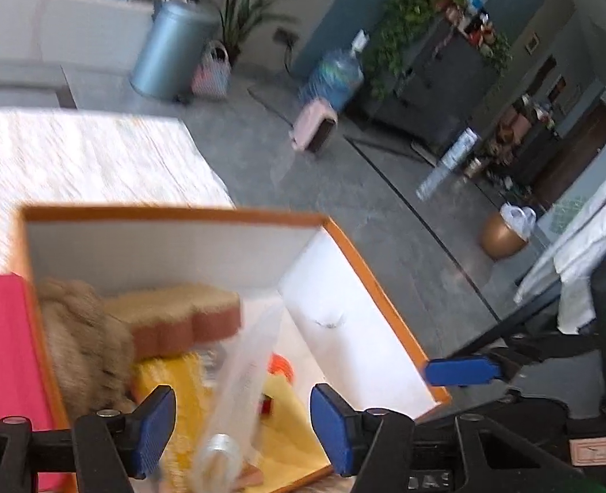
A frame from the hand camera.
(1) which of the spot at (x=109, y=49) and the spot at (x=428, y=35) does the camera see from farther away
Solution: spot at (x=428, y=35)
(2) What distance separates the spot at (x=505, y=165) from the camera, in centimetres? Digits only.
Solution: 450
(3) what depth is the spot at (x=577, y=86) at
(in centimetres) Digits only.
Solution: 420
(4) From the camera's viewpoint, is the spot at (x=87, y=274) closer in than the spot at (x=126, y=167)? Write 1 for yes and 0 for no.
Solution: 1
(5) The spot at (x=109, y=49) and the spot at (x=545, y=174): distance, in centimetres? Digits only.
Solution: 481
(6) From the camera, how far is the spot at (x=545, y=174), in centimetres? Digits only.
Solution: 455
